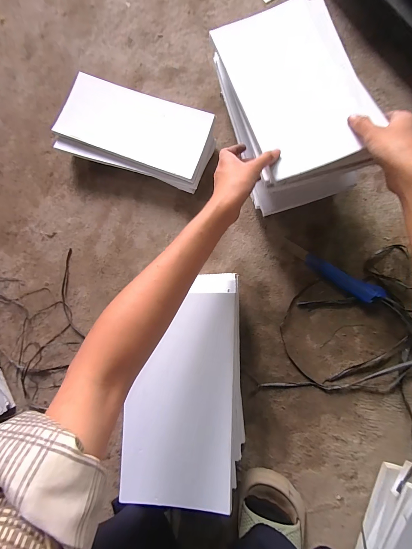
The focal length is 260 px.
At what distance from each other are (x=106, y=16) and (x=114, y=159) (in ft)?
1.14

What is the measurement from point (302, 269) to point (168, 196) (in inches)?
11.12

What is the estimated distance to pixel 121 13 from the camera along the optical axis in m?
0.54

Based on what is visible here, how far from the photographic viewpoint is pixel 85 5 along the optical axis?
55.1 centimetres

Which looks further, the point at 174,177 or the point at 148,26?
the point at 148,26

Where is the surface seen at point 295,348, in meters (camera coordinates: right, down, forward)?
(0.155, 0.127, 0.444)

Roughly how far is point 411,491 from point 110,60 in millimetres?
900

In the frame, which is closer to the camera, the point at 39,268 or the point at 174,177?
the point at 174,177

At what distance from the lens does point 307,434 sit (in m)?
0.43

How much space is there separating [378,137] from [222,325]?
0.29 metres

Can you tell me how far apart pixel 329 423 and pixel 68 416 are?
1.372 feet

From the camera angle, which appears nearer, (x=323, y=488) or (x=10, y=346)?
(x=323, y=488)

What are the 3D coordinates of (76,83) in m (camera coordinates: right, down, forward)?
(-0.247, -0.364, 0.490)

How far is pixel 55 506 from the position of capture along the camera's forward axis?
5.55 inches

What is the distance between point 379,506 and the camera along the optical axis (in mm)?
393

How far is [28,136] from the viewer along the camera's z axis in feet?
1.79

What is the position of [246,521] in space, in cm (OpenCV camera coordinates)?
(6.3, 38.6, 40.1)

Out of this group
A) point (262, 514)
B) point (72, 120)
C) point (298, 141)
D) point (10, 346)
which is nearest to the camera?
point (298, 141)

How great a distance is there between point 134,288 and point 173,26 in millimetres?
590

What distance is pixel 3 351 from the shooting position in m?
0.52

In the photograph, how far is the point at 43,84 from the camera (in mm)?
549

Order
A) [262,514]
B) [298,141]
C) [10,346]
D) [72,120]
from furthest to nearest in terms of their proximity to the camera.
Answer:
1. [10,346]
2. [72,120]
3. [262,514]
4. [298,141]

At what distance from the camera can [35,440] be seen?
155 mm
